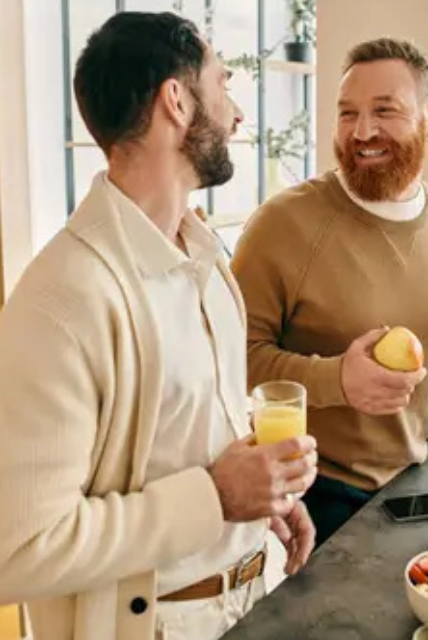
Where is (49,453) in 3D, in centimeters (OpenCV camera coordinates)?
(-21, 17, 111)

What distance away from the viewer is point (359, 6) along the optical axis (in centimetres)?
272

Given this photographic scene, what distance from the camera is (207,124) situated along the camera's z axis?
1371 millimetres

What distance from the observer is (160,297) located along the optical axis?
1.30 meters

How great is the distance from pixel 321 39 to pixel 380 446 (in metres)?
1.64

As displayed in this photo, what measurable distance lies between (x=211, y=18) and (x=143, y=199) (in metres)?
2.75

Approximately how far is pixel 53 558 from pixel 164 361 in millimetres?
315

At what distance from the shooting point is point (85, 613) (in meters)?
1.24

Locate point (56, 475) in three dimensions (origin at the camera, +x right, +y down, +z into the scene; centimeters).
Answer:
(-20, 20, 112)

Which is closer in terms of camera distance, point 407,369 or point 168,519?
point 168,519

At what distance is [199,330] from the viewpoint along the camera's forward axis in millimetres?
1346

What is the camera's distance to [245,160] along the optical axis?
412 cm

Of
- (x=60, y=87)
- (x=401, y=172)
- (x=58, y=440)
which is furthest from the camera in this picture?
(x=60, y=87)

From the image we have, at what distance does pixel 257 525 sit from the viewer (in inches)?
57.2

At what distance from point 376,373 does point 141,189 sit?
0.54 metres

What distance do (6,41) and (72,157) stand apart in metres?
1.06

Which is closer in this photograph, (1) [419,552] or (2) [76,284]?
(2) [76,284]

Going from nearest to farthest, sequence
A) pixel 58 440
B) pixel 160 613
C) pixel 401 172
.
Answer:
pixel 58 440, pixel 160 613, pixel 401 172

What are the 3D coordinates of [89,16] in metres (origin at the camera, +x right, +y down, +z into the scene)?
(-0.51, -1.24, 3.28)

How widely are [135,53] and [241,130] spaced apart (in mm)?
2750

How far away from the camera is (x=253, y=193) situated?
4.22m

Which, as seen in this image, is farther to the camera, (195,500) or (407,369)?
(407,369)

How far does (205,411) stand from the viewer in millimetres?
1337
